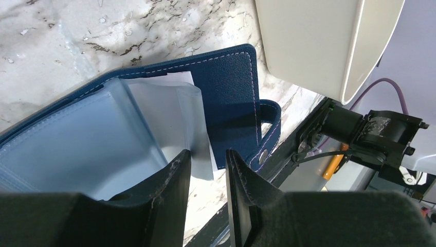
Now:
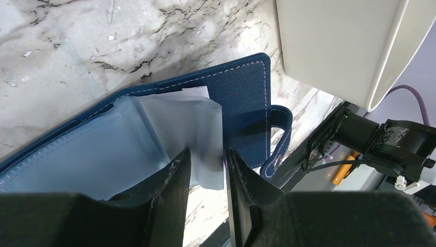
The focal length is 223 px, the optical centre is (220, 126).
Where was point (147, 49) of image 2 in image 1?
[136, 33]
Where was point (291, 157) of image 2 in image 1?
[280, 149]
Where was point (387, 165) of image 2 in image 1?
[372, 154]
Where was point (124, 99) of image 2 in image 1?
[113, 81]
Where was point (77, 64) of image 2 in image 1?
[71, 44]
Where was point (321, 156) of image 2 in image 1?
[309, 148]
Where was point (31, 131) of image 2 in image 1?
[27, 108]
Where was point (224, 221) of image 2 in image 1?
[217, 211]
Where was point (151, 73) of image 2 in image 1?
[140, 57]
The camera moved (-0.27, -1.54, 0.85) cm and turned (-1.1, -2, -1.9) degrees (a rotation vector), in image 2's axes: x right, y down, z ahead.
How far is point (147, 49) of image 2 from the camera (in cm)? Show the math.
In image 1: (136, 33)
Lens distortion: small
Corrected for the turn = (136, 33) rotated by (1.1, 2, 1.9) degrees = (147, 27)
Disparity in y = 27 - 49 = -22 px
Pixels from centre = 27 - 126 = -99 px
Depth = (focal length * move down - pixels from centre * move ahead) / disparity = (223 * (-1.54) - (-99) * 0.85) / (-22) = (-343.42 - (-84.15)) / (-22) = -259.27 / (-22) = 11.8 cm
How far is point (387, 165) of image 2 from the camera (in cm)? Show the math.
In image 1: (372, 154)
Lens distortion: small
Corrected for the turn = (372, 154) rotated by (1.1, 2, 1.9) degrees = (382, 156)
Disparity in y = 156 - 165 = -9 px, too small to triangulate
Depth by eye ~ 34.6 cm
